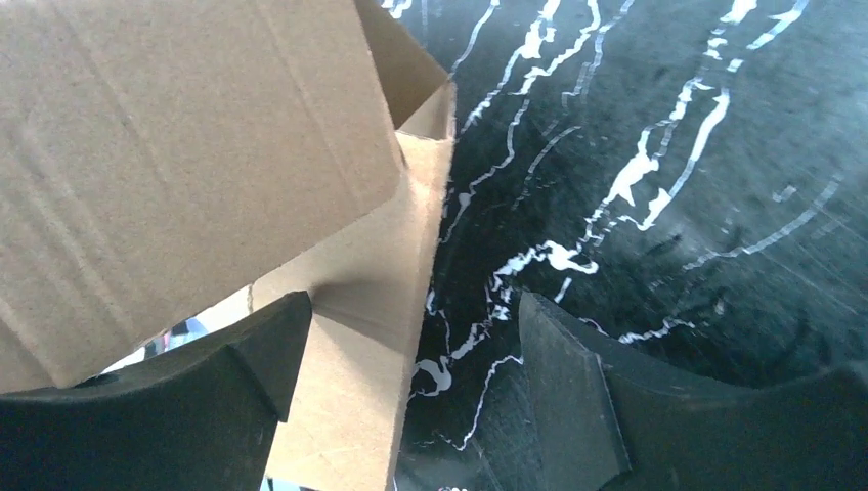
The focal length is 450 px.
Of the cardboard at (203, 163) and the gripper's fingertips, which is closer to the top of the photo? The cardboard at (203, 163) is nearer the top of the photo than the gripper's fingertips.
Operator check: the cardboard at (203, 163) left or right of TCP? I'm going with left.
